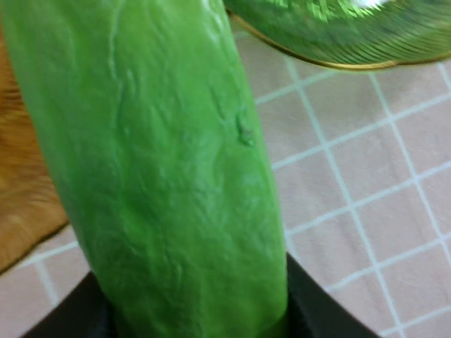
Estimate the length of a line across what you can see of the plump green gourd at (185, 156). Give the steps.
Physical span: about 3.8 cm
Edges: (58, 191), (261, 136)
Apparent span = sqrt((261 - 58)^2 + (191 - 136)^2) = 210 px
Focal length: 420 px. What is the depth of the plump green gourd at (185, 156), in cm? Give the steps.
Depth = focal length * physical span / apparent span = 420 * 3.8 / 210 = 7.6 cm
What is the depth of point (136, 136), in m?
0.072
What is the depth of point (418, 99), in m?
0.270
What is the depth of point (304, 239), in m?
0.258
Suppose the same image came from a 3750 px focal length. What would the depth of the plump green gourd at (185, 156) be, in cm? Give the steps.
Depth = focal length * physical span / apparent span = 3750 * 3.8 / 210 = 67.9 cm
